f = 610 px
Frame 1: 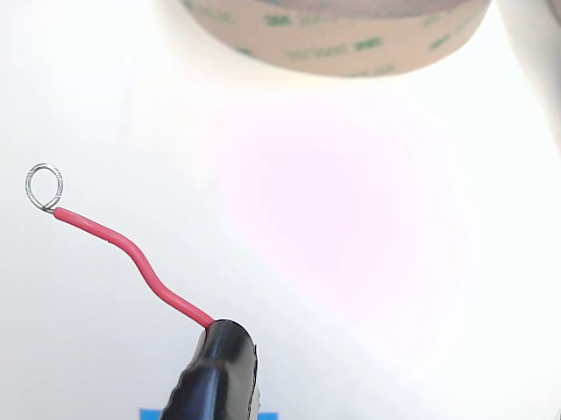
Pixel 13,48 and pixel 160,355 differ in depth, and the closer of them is pixel 160,355.
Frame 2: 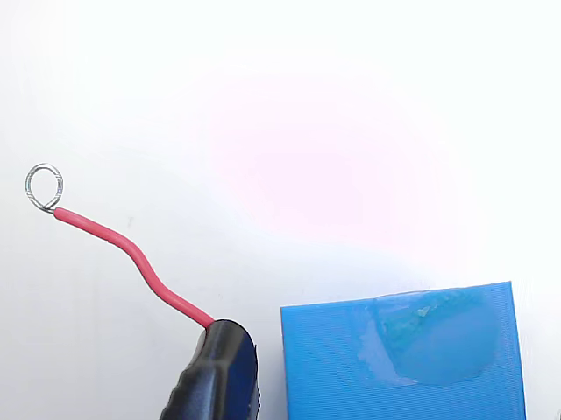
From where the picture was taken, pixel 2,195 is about 190 mm away.
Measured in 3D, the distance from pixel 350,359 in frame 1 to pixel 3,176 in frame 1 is 203 mm.
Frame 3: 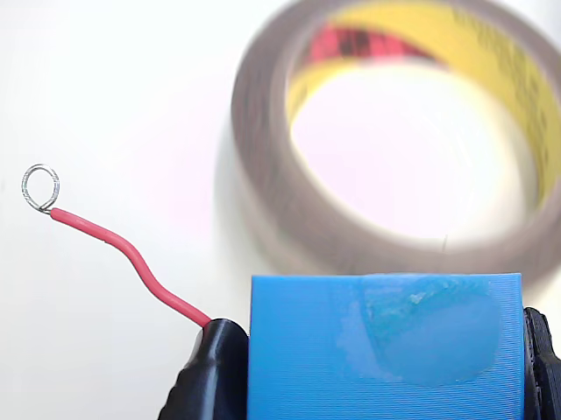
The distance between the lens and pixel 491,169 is 332 mm.
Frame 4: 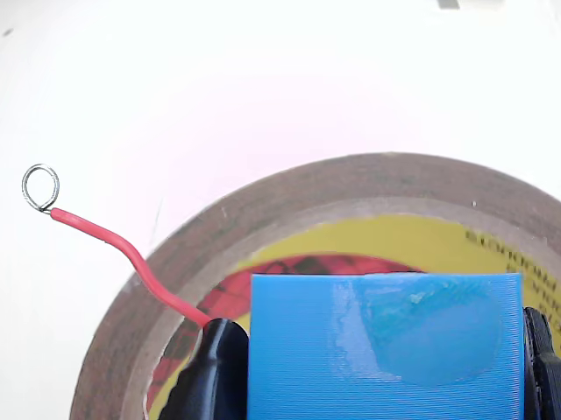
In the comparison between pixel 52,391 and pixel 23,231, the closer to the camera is pixel 52,391.
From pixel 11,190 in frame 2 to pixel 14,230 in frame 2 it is 16 mm.
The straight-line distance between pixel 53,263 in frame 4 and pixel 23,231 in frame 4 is 25 mm.
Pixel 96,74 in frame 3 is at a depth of 353 mm.
